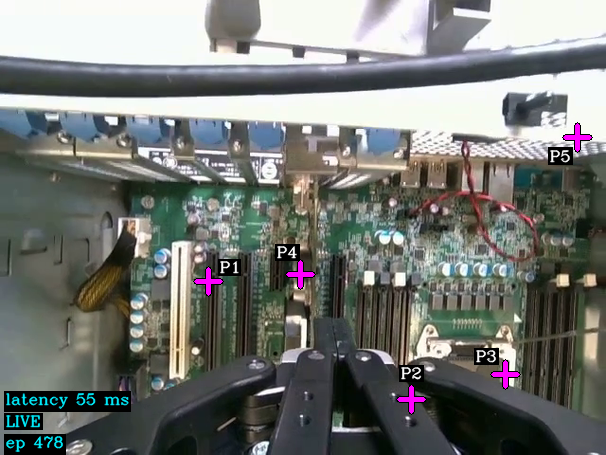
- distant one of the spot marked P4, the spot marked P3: The spot marked P3
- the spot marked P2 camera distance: 87 millimeters
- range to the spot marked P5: 106 millimeters
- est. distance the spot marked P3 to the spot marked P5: 218 millimeters
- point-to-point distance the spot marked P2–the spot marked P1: 178 millimeters
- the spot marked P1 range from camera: 242 millimeters
